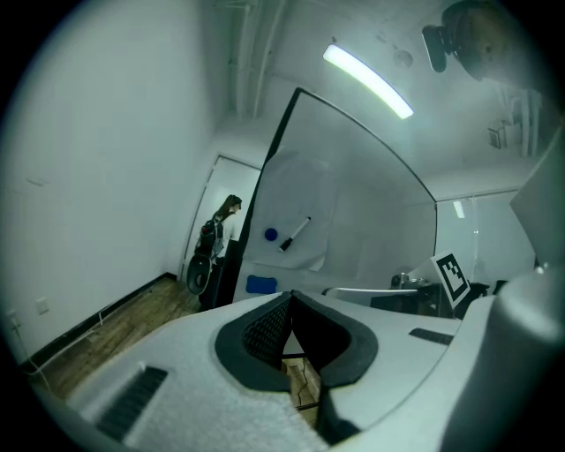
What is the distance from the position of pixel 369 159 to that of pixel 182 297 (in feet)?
8.145

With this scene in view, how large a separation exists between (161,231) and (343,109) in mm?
2275

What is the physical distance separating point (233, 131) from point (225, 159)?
0.655 metres

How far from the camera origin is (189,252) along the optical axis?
2050 millimetres

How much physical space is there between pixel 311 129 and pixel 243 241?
1.292ft

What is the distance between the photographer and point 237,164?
91.99 inches

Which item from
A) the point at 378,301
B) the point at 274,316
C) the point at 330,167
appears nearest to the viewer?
the point at 274,316

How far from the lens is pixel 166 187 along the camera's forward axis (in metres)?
1.350

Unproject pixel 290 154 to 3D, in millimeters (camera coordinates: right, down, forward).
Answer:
(12, -189, 322)

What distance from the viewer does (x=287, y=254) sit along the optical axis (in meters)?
0.325

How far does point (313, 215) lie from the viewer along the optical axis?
1.143ft

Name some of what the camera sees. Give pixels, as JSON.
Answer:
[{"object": "ceiling tube", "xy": [368, 81]}]

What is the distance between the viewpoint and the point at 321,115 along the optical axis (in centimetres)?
38.6

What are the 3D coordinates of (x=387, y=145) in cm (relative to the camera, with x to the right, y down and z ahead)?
(49.4, -39.5, 49.5)

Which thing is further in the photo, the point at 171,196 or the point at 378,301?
the point at 171,196

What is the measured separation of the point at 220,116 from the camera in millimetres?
1975

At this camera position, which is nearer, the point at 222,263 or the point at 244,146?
the point at 222,263

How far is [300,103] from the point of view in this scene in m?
0.365
